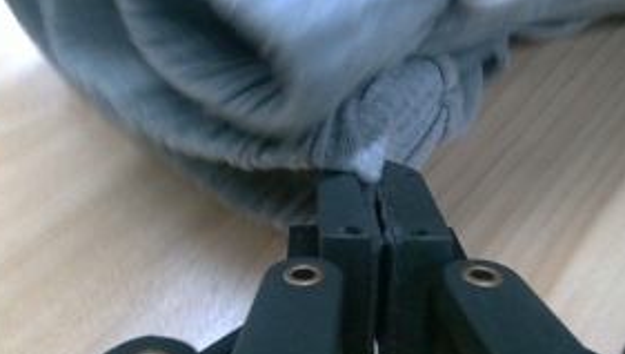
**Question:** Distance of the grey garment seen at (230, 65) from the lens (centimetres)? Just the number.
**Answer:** 10.5

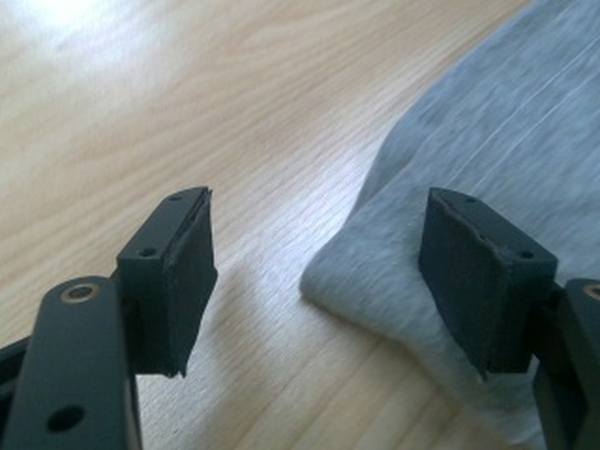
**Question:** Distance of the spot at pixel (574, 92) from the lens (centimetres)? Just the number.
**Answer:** 13.9

